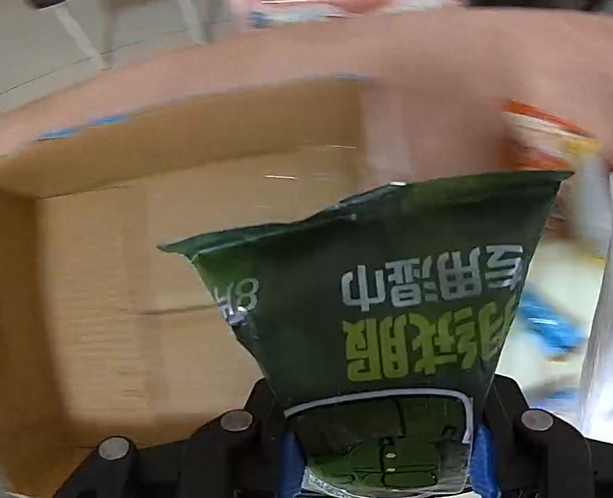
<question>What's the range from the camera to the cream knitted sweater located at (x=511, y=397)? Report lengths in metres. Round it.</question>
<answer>not visible</answer>
<question>Point to the open cardboard box.</question>
<answer>(x=121, y=259)</answer>
<question>What's the distance from my viewpoint to the desk located at (x=586, y=74)? Report lengths in metres. Round it.</question>
<answer>about 0.35 m</answer>
